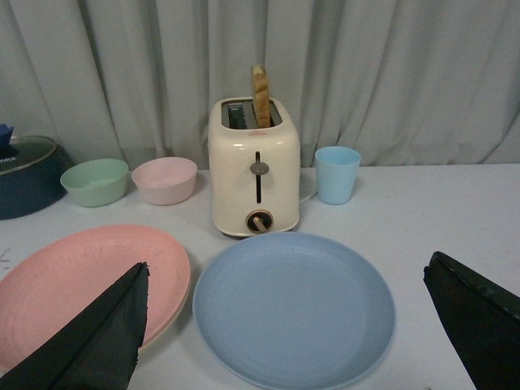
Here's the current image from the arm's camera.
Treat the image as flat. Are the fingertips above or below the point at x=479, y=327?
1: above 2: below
1
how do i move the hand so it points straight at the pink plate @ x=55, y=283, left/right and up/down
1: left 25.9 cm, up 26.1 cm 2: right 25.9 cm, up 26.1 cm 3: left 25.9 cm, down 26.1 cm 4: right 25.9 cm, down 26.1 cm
3
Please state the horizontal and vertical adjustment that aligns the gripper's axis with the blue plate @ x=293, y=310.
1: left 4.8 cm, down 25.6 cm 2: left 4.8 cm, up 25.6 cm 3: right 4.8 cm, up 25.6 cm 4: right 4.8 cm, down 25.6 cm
4
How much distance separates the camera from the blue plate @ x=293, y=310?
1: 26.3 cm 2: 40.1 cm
2
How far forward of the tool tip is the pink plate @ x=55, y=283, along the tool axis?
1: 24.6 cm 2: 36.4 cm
1
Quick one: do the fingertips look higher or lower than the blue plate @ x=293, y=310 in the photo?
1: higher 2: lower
1
